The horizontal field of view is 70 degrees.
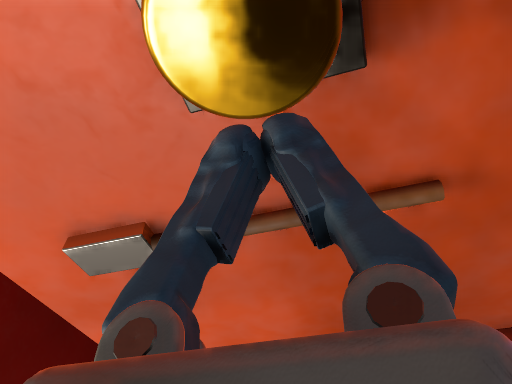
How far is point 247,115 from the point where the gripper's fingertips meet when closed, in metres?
0.052

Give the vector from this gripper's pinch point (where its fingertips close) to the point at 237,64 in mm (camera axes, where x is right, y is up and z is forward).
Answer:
(-11, 38, 31)

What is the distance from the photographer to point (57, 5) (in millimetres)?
198

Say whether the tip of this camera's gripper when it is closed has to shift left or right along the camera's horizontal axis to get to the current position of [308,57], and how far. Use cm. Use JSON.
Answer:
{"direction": "right", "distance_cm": 1.8}

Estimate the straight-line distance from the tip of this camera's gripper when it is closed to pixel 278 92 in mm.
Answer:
49

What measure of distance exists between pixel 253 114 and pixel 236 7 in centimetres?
4.7

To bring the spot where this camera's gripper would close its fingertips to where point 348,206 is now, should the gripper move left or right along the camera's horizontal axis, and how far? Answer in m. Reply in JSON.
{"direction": "right", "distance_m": 0.018}

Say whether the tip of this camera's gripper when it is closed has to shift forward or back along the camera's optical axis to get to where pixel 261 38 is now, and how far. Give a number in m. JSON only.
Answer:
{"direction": "forward", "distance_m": 0.023}

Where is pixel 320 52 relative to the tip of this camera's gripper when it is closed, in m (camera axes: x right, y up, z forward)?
(0.023, 0.041, 0.027)

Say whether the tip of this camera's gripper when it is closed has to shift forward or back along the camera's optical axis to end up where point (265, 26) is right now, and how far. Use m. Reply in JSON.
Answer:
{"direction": "forward", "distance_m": 0.020}

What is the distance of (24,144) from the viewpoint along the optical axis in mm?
263

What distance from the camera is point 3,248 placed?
0.349 metres

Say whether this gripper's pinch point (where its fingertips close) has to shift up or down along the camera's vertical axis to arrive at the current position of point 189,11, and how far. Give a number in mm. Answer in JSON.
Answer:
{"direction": "up", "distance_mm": 53}

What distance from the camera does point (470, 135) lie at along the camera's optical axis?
25.1 centimetres

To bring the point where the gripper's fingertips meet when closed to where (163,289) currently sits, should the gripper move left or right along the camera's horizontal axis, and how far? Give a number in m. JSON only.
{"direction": "left", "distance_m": 0.024}

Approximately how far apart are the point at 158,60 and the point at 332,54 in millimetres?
72

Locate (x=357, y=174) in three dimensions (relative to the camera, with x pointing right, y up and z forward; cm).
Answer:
(7.7, 1.3, 27.8)

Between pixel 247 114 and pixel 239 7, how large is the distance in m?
0.046

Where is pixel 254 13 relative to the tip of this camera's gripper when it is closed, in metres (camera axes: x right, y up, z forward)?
(-0.004, 0.052, 0.017)

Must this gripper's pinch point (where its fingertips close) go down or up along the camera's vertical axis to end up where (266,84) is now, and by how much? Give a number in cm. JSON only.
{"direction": "up", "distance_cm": 3.1}
